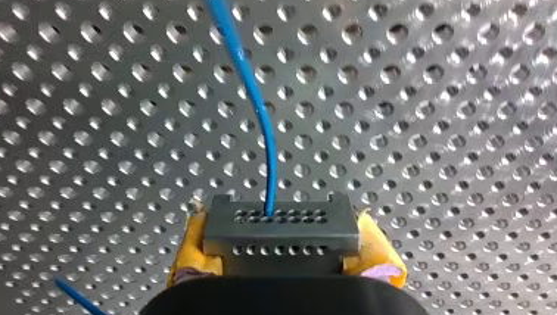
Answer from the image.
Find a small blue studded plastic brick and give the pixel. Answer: not in the image
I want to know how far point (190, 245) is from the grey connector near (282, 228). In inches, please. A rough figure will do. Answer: 1
